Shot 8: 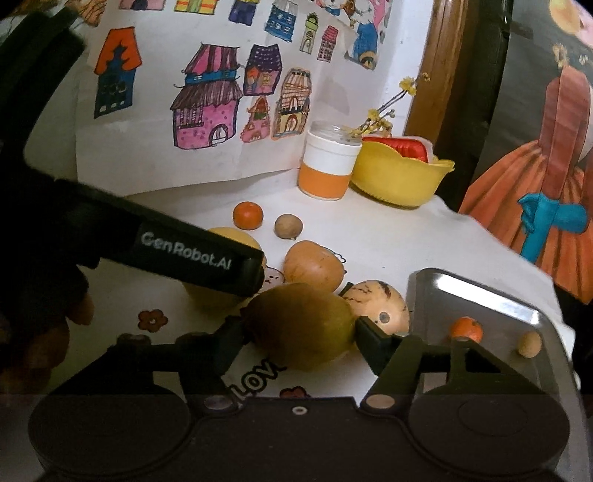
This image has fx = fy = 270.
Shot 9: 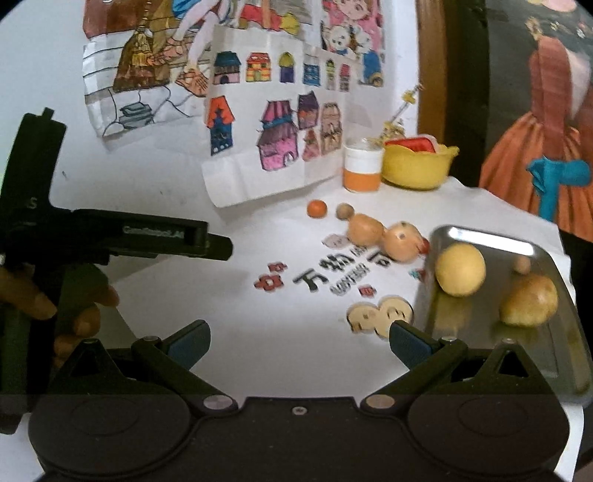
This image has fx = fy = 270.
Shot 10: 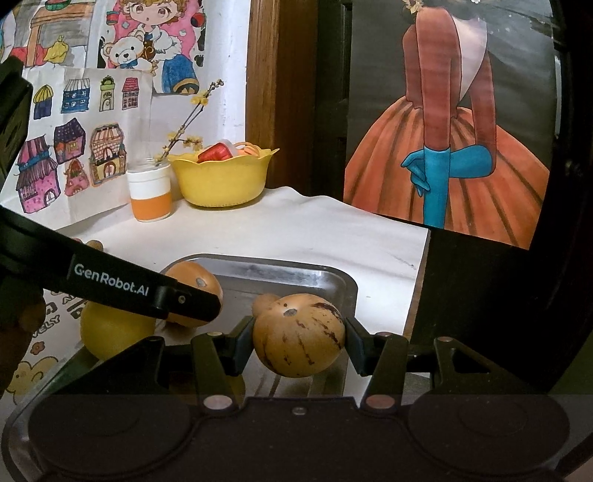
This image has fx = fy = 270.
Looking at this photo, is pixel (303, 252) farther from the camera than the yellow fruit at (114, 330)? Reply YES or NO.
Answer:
YES.
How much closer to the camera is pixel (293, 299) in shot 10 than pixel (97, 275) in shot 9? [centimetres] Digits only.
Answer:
2.4
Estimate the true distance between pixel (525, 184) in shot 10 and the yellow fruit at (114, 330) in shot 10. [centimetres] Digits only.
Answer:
86.1
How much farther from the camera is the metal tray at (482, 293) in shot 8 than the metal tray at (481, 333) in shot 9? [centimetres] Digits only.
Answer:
4.2
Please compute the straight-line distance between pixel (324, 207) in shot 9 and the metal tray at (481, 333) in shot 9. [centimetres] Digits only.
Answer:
30.3
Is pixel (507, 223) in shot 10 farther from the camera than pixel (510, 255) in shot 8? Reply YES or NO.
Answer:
YES.
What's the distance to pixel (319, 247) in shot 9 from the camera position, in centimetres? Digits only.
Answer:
36.7
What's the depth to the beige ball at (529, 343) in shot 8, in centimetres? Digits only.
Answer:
18.6
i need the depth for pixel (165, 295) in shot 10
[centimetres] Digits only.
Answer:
10.5
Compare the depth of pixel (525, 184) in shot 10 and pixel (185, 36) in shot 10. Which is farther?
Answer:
pixel (525, 184) in shot 10
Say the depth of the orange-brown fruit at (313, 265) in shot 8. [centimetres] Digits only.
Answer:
20.6
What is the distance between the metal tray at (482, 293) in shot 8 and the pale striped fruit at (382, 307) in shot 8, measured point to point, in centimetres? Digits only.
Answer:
17.7
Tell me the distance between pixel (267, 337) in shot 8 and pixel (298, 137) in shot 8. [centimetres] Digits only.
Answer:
33.3
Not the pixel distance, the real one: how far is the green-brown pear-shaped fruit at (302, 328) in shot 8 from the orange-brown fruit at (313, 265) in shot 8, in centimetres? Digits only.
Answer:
8.7
